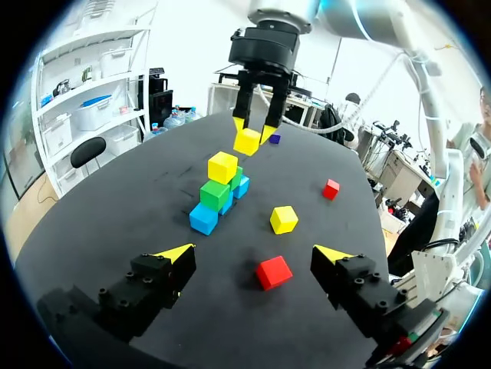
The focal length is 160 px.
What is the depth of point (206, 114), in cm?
277.6
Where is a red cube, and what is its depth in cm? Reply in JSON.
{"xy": [274, 270], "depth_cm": 16.8}
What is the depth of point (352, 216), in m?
0.308
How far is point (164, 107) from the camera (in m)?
1.483
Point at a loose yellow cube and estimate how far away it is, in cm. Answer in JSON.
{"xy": [283, 219], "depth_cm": 23.2}
